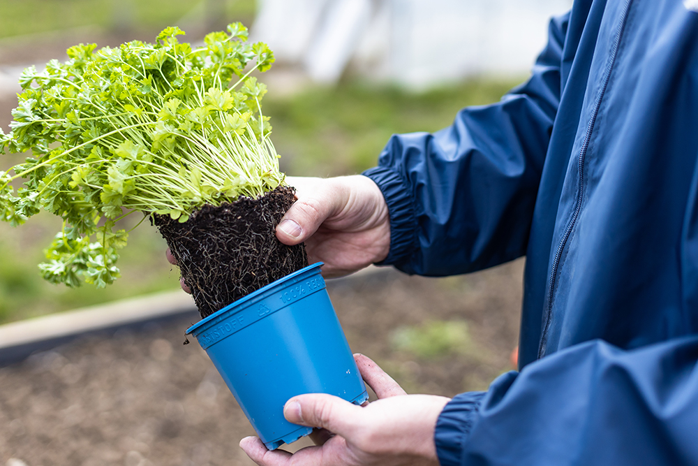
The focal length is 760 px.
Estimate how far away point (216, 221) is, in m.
0.560
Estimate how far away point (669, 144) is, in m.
0.470
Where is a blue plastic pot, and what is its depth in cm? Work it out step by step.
Location: (281, 352)
Endpoints: (269, 285), (296, 439)
Size in the image = √((296 − 269)² + (439 − 285)²) = 156 px
Physical size ≈ 11.3 cm
Depth = focal length × physical size ÷ size in the image = 760 × 11.3 ÷ 156 = 55.1 cm
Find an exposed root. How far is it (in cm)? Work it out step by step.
Location: (232, 248)
Endpoints: (180, 266), (301, 244)
Size in the image = √((301 − 180)² + (266 − 244)²) = 123 px
Physical size ≈ 9.2 cm
Depth = focal length × physical size ÷ size in the image = 760 × 9.2 ÷ 123 = 56.8 cm
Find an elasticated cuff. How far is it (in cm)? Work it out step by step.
Location: (396, 214)
Endpoints: (388, 168), (405, 260)
Size in the image = √((405 − 388)² + (260 − 168)²) = 94 px
Physical size ≈ 8.1 cm
Depth = focal length × physical size ÷ size in the image = 760 × 8.1 ÷ 94 = 65.5 cm
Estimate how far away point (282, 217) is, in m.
0.582
